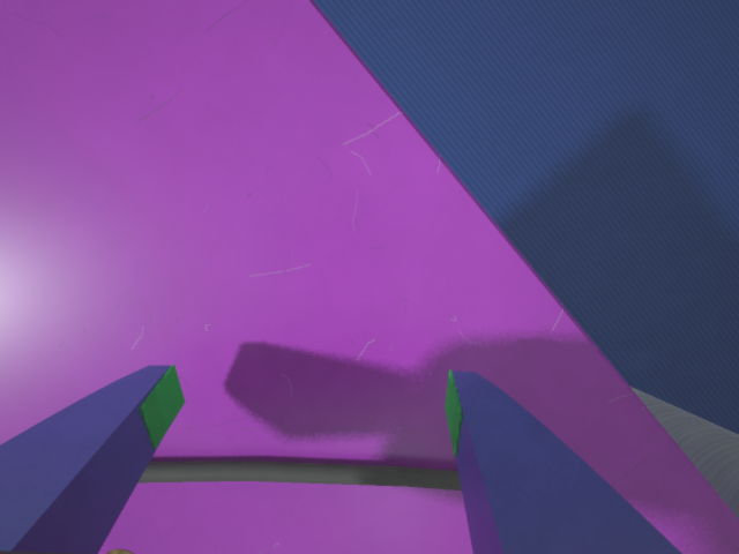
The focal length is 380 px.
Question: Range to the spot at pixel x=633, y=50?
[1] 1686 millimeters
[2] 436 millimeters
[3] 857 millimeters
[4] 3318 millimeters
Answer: 3

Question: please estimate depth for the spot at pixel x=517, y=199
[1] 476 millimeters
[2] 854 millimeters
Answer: 2

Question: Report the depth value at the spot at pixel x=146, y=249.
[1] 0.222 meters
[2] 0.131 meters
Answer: 2

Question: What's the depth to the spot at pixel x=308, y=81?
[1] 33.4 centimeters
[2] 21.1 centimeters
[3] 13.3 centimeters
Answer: 3

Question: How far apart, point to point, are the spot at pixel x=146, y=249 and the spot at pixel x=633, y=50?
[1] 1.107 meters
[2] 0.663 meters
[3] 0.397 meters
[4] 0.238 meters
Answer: 1

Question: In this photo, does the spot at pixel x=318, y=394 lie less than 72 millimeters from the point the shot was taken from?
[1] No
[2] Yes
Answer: 1

